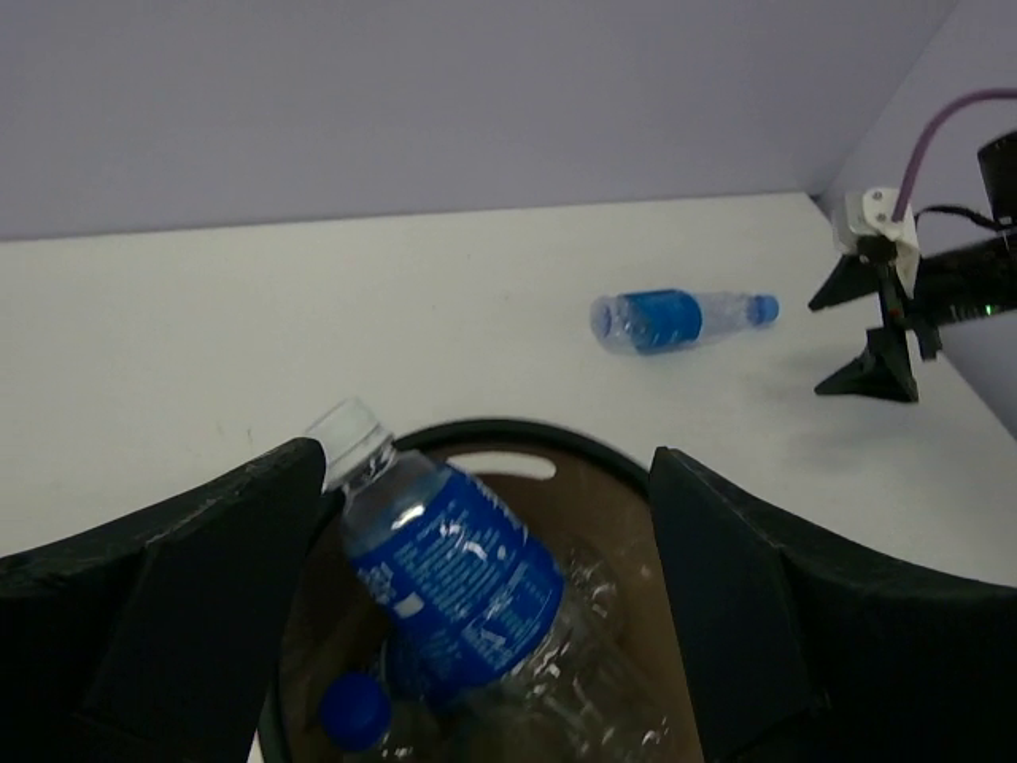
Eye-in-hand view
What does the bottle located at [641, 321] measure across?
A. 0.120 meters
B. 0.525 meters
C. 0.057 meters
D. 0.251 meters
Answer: C
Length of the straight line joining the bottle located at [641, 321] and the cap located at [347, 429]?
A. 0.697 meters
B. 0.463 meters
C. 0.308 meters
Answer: B
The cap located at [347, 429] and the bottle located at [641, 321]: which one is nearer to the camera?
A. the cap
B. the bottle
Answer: A
